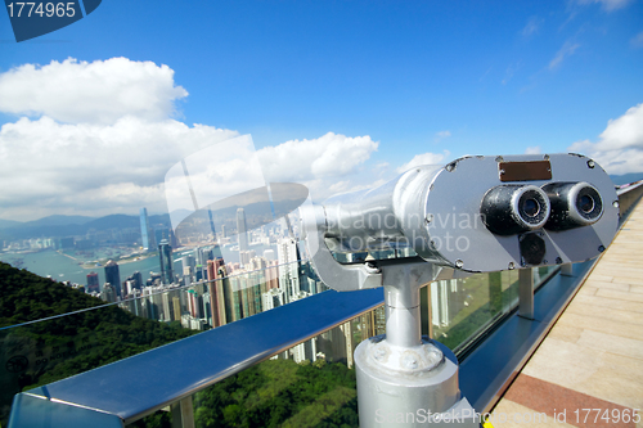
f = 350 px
(1) teleop here, will the metal pedestal post at (x=408, y=364) fit between the pads at 14 centimeters open? (yes/no)
Solution: No
(2) I'm about to grab the binocular lens at (x=515, y=208). How wide is it in cm? Leave out the unit.
Solution: 7.7
(3) Nearer to camera: the metal pedestal post at (x=408, y=364), or the binocular lens at (x=515, y=208)?
Solution: binocular lens
(4) The silver metal housing at (x=459, y=217) is how far from the camera in cm? Leave out the unit.
Solution: 59.4
(5) What is the length of the binocular lens at (x=515, y=208) at its widest or tallest, whichever is longer in cm? Leave out the unit.
Solution: 11.0
